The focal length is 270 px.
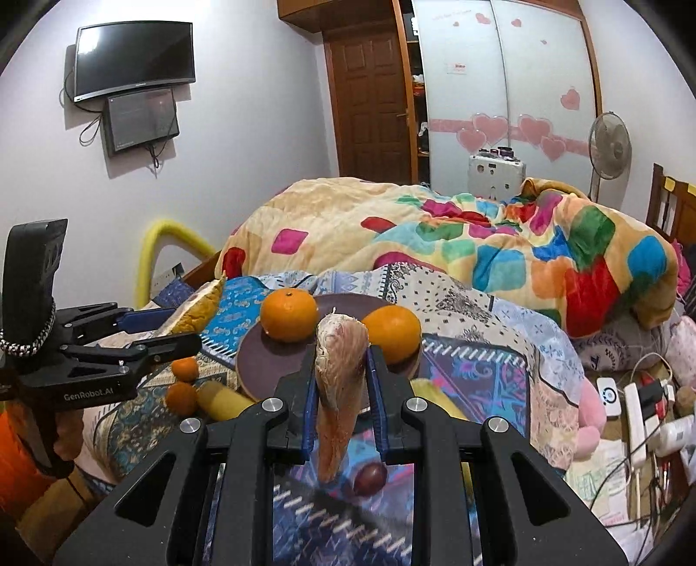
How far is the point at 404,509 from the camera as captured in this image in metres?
0.139

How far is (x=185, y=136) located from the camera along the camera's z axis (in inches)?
44.68

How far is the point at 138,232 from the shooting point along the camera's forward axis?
1.021m

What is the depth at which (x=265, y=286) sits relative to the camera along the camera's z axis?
0.524m

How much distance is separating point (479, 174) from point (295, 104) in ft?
5.455

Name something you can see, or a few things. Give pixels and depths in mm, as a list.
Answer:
- colourful blanket [479,244]: 530 mm
- thin pink pomelo segment [339,383]: 98 mm
- dark round plate [270,361]: 280 mm
- dark round fruit [369,479]: 155 mm

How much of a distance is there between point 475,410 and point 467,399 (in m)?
0.015

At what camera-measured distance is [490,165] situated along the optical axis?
1.321 m

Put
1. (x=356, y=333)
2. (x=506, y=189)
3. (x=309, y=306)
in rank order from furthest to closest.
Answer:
(x=506, y=189) > (x=309, y=306) > (x=356, y=333)

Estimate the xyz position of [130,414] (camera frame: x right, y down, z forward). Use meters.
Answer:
(-0.240, 0.144, 0.213)

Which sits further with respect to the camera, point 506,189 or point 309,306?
point 506,189

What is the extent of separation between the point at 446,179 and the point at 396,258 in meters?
1.666

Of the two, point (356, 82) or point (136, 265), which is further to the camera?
point (356, 82)

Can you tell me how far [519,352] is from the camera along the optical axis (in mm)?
247

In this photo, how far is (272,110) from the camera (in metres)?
1.722

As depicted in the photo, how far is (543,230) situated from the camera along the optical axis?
0.603m

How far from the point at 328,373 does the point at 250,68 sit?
2172 mm

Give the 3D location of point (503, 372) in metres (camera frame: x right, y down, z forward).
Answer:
(0.165, 0.084, 0.227)
